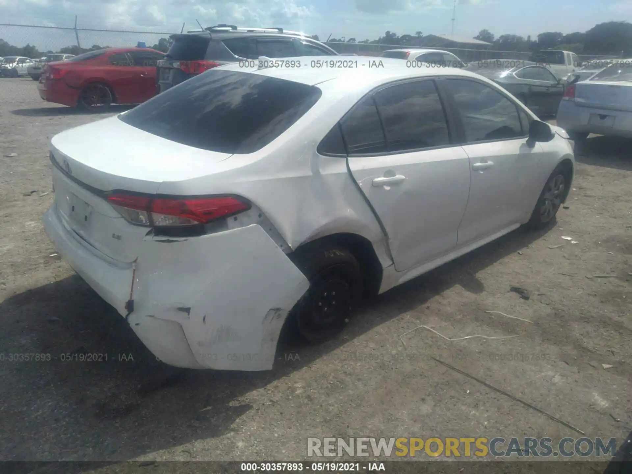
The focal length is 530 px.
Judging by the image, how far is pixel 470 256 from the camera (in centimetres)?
467

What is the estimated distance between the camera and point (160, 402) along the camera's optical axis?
274 centimetres

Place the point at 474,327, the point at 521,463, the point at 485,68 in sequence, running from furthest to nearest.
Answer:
the point at 485,68
the point at 474,327
the point at 521,463

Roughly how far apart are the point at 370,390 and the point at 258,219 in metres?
1.15

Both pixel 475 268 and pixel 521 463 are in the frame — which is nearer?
pixel 521 463

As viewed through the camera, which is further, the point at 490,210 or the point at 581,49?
the point at 581,49

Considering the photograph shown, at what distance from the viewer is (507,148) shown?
4.14 metres

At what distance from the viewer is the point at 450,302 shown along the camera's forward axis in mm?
3857

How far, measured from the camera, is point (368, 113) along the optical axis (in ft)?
10.4

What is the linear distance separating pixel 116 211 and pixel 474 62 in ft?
50.6

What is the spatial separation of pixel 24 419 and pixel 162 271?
41.9 inches

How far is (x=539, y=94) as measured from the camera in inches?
470

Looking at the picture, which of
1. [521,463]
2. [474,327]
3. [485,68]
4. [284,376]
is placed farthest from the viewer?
[485,68]

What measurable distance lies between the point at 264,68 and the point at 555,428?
2796mm

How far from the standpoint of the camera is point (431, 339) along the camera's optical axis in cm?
339

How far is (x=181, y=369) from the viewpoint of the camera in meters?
3.03

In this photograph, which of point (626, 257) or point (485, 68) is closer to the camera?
point (626, 257)

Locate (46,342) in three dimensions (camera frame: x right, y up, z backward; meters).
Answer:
(-1.63, -0.64, -3.18)

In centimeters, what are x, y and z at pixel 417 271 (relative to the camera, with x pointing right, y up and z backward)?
(71, -24, -368)

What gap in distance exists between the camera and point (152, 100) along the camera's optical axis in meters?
3.63

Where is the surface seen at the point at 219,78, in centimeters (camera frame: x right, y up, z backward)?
(-65, 107, -356)

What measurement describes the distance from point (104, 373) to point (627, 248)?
4598mm

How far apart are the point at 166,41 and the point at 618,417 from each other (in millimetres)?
16911
